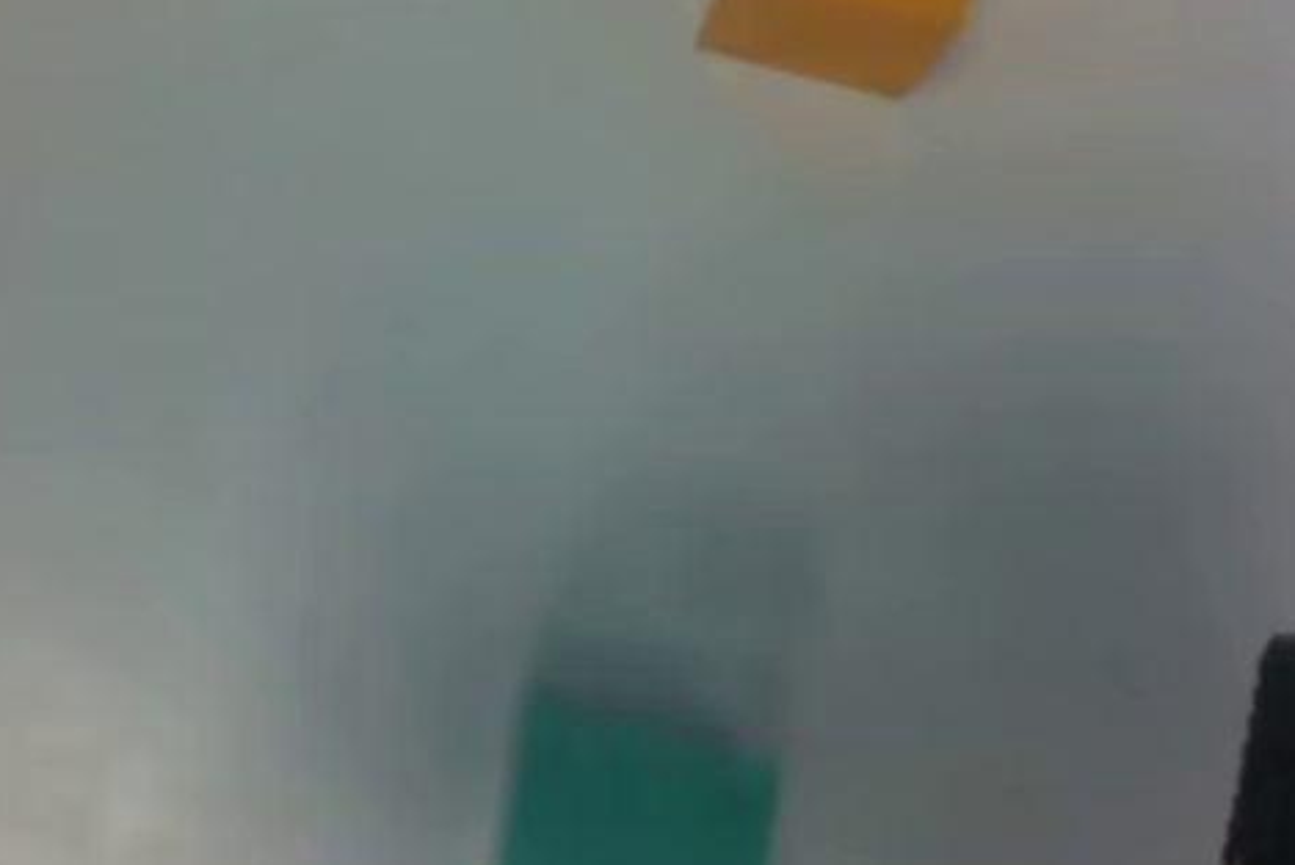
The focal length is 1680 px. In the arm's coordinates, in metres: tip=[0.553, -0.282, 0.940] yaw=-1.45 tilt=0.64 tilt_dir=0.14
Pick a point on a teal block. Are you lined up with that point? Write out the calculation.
Teal block: pixel (639, 841)
Where the gripper would land if lowered straight down: (464, 746)
Error right in the image ≈ 0.026 m
Error up in the image ≈ -0.013 m
Image right, in the arm's axes = (cos(yaw), sin(yaw)) = (cos(-1.45), sin(-1.45)) = (0.121, -0.993)
Image up, in the arm's axes = (-sin(yaw), cos(yaw)) = (0.993, 0.121)
Move = error right × image right + error up × image up = 0.026 × (0.121, -0.993) + (-0.013) × (0.993, 0.121) = (-0.010, -0.027) m
New position = tip + move = (0.553, -0.282) + (-0.010, -0.027) = (0.543, -0.309) m
Distance to move = √((-0.010)² + (-0.027)²) = 0.029 m
Lined up (within 0.02 m)? 0.029 ≥ 0.02, so no
